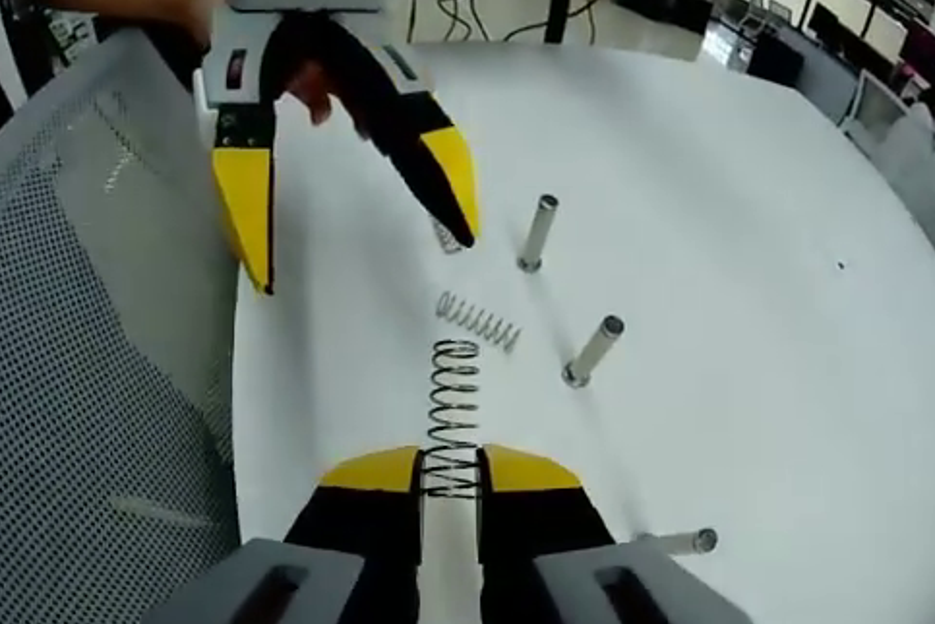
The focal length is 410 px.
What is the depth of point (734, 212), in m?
0.329
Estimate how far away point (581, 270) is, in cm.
27.4
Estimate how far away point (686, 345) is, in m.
0.237
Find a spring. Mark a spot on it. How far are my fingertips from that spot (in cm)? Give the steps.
Where the fingertips would meet: pixel (449, 460), depth ≈ 12.5 cm
Spring: pixel (455, 309), depth ≈ 24.9 cm
Ahead = object depth − fingertip depth = 24.9 − 12.5 = 12.4 cm
Right of the fingertips ≈ 0.8 cm
Down from the fingertips ≈ -3.9 cm
Straight-line distance = √(ahead² + right² + down²) = √(12.4² + 0.8² + (-3.9)²) = 13.0 cm
